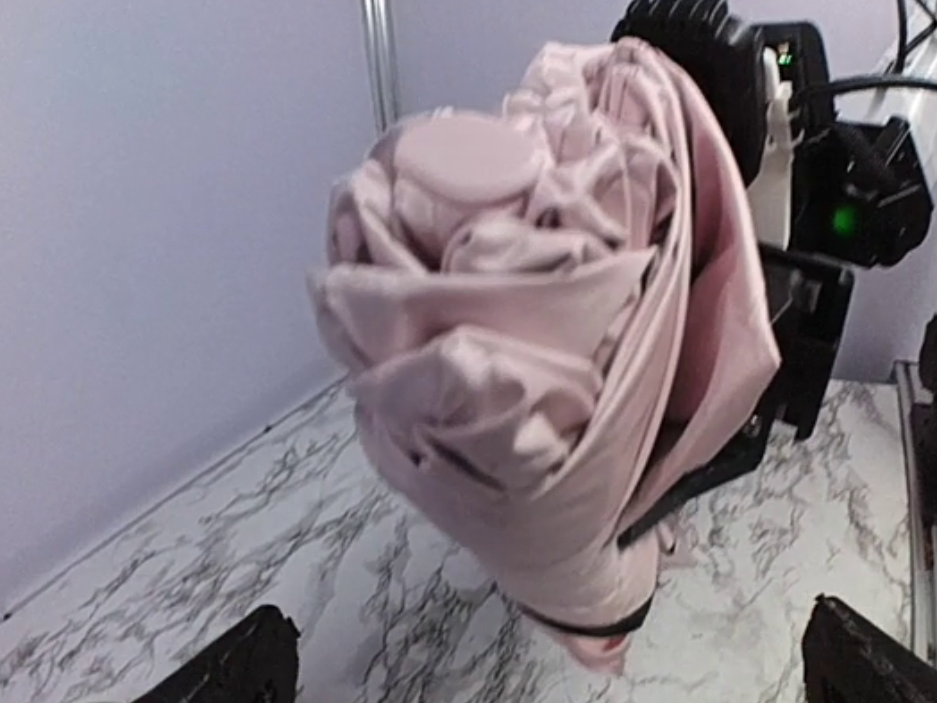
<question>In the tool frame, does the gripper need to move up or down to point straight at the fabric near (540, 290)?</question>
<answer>Up</answer>
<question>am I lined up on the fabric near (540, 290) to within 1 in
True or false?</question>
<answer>False</answer>
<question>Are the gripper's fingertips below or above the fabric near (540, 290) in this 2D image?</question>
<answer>Below</answer>
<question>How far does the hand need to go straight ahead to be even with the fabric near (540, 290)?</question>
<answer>7 mm</answer>
